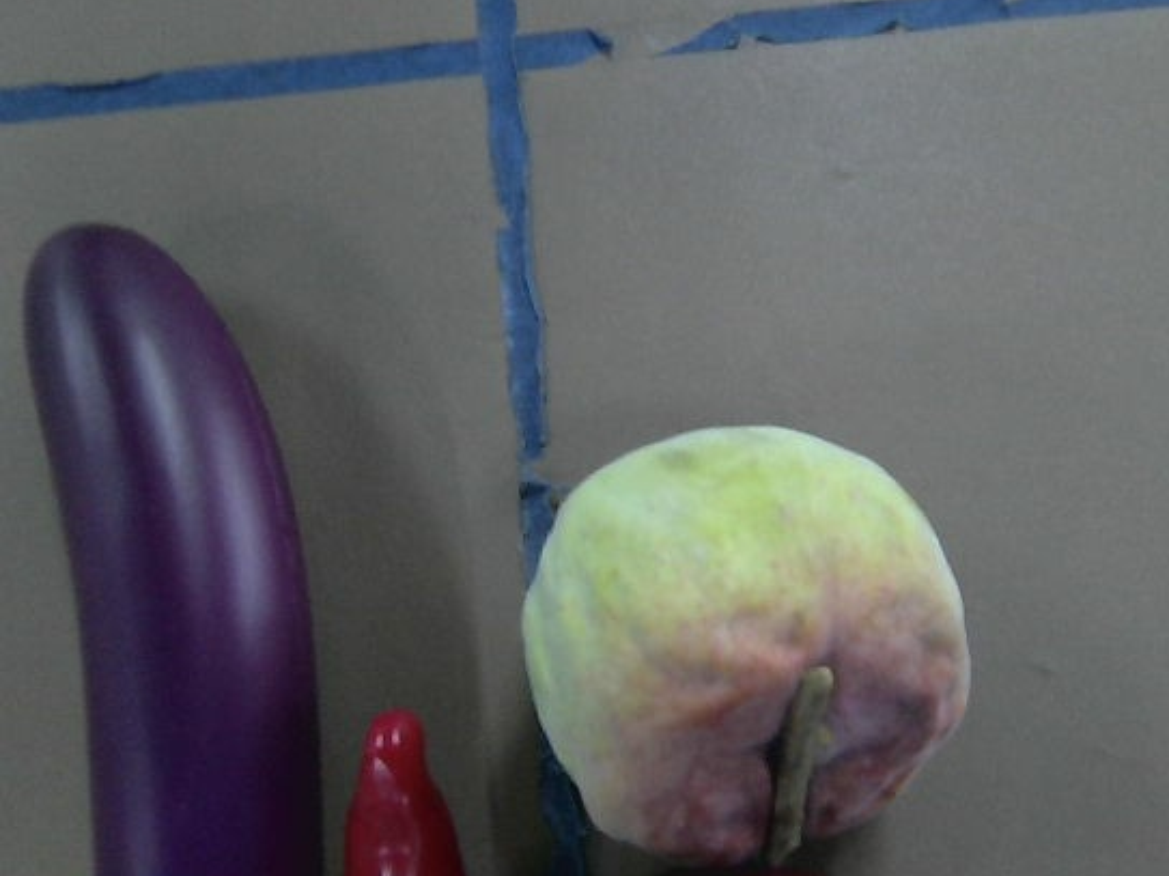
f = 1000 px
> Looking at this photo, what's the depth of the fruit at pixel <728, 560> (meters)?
It's 0.158m away.
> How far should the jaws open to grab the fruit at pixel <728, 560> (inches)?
The fruit at pixel <728, 560>: about 2.9in.
